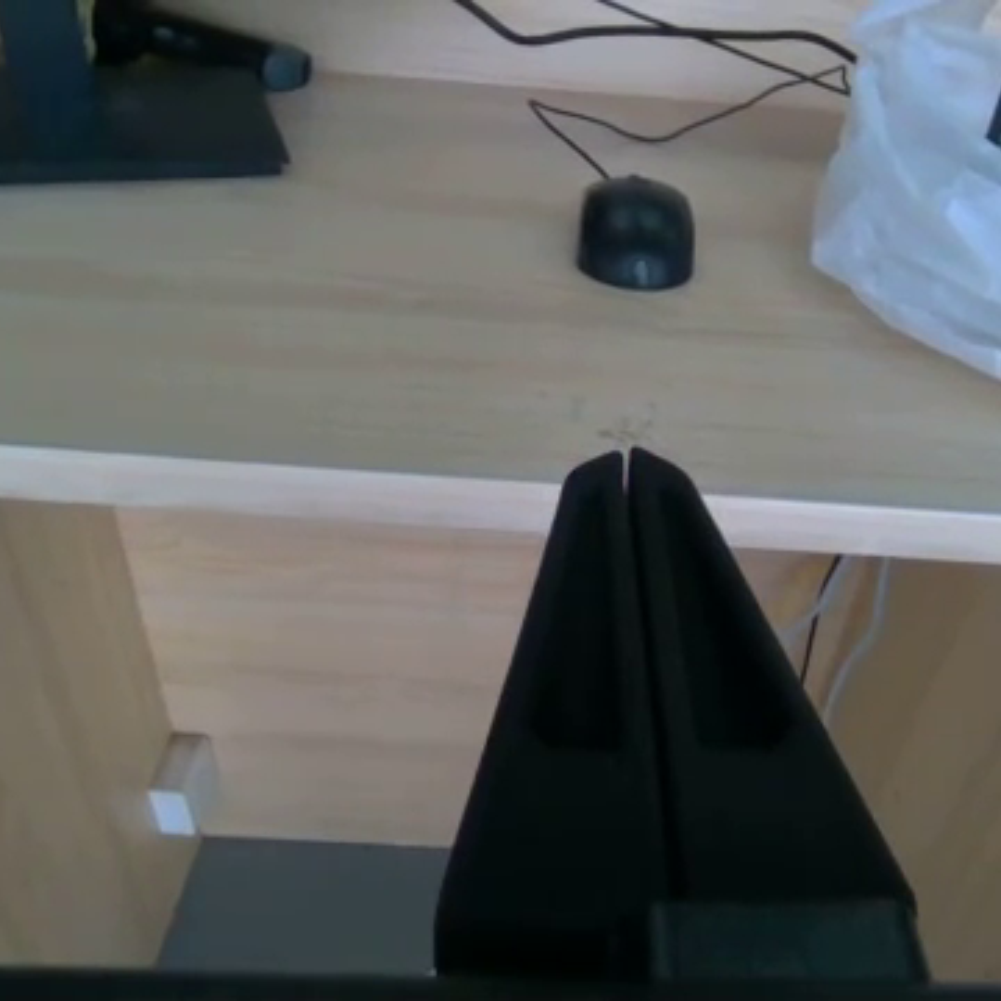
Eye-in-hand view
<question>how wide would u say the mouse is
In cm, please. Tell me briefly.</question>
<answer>5.2cm</answer>
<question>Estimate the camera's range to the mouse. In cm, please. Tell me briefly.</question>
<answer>40.3cm from the camera.</answer>
